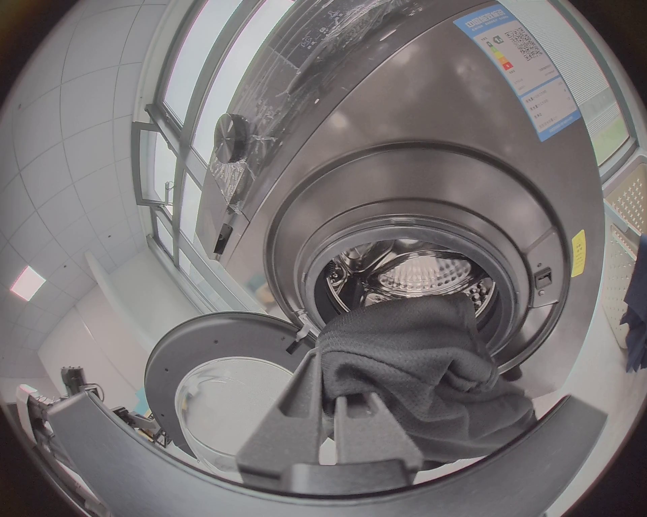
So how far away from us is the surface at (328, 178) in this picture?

Approximately 0.161 metres

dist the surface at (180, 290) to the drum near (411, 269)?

Approximately 4.115 metres

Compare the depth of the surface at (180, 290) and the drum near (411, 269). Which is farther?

The surface at (180, 290)

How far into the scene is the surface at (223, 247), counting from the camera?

Approximately 0.316 metres

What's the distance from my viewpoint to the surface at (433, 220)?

Approximately 0.140 metres

